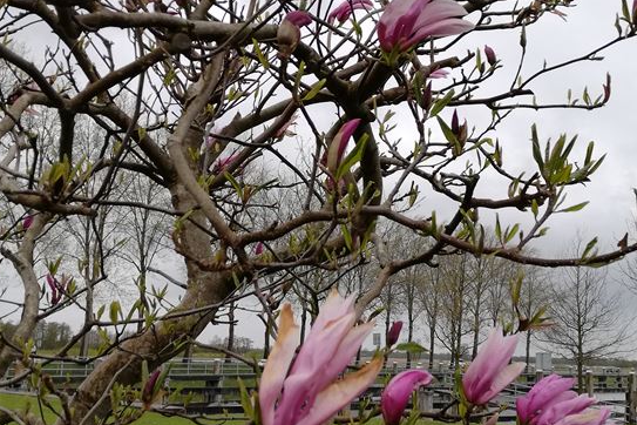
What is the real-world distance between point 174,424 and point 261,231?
44.0 feet

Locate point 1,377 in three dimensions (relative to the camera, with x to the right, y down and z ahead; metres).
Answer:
(-1.22, 0.63, 2.74)

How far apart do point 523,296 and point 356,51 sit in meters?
24.9

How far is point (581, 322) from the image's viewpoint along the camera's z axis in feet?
69.9

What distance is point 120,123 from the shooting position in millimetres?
2911

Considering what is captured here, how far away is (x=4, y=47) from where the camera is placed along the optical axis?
1.82 m

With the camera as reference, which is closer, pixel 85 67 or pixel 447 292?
pixel 85 67

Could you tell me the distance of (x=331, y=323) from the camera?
0.64 meters

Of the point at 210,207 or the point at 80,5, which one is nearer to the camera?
the point at 210,207

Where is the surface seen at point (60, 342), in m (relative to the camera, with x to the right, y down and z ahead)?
(-7.13, 3.59, 19.71)

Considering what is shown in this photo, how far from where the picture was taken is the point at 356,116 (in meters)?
1.74

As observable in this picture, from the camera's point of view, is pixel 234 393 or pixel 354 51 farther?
pixel 234 393

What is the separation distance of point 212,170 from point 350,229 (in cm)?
168

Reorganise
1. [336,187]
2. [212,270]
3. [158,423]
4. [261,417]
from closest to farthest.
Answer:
[261,417], [336,187], [212,270], [158,423]

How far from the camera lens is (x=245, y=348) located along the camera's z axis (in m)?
16.6

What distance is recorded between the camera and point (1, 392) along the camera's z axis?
50.2 feet

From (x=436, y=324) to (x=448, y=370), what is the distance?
21.7 feet

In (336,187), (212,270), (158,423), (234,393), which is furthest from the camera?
(234,393)

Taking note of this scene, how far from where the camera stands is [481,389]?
1078 millimetres

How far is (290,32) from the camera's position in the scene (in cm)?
150

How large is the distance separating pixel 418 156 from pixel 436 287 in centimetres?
2224

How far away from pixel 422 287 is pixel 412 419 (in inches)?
1006

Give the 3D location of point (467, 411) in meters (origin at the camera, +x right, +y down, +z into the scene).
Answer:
(0.23, 0.31, 1.09)
